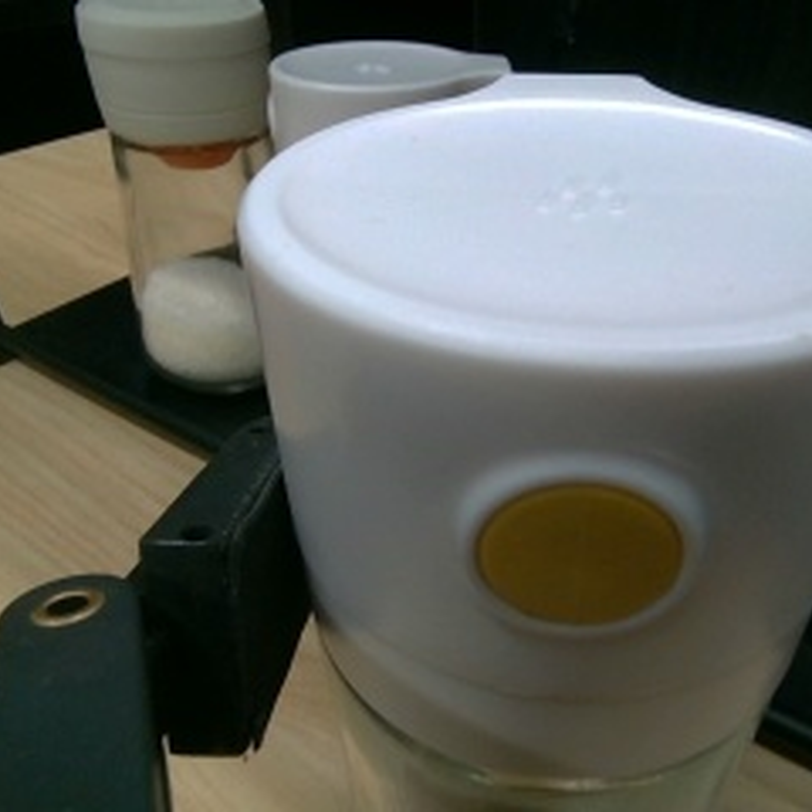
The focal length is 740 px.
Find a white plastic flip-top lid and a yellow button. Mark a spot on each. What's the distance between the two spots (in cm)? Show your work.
White plastic flip-top lid: at (573, 221), depth ≈ 5.2 cm
Yellow button: at (583, 546), depth ≈ 4.6 cm
Gap in the image plane ≈ 2.2 cm
Depth gap = 5.2 − 4.6 = 0.6 cm
Straight-line distance = √(gap in the image plane² + depth gap²) = √(2.2² + 0.6²) = 2.3 cm
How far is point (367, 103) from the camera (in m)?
0.193
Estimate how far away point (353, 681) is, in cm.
6.9
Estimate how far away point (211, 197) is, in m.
0.247
